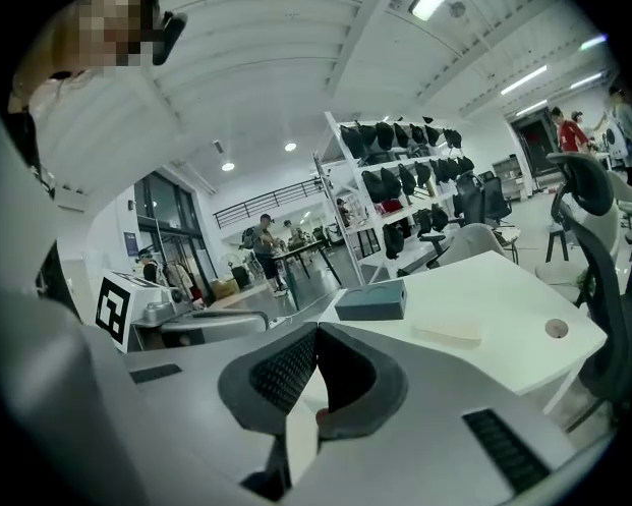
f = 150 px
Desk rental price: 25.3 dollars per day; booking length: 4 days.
How far away from the viewer does point (x=337, y=148) sit?
1.41 metres
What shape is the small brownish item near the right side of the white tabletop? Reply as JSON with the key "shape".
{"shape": "round"}
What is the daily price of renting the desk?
Renting the desk costs 25.3 dollars per day.
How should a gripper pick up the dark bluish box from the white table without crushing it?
Grip opposite sides gently
Order the pale cream oblong case seen at (x=449, y=332) and the teal rectangular box seen at (x=371, y=301) by distance to the camera: which is closest?
the pale cream oblong case
Straight-line distance, point (x=205, y=304) to the pale cream oblong case seen at (x=449, y=332)?
4.47 metres
Need depth of point (x=205, y=304) from the camera.
3.30 metres
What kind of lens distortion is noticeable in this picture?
Wide-angle fisheye distortion
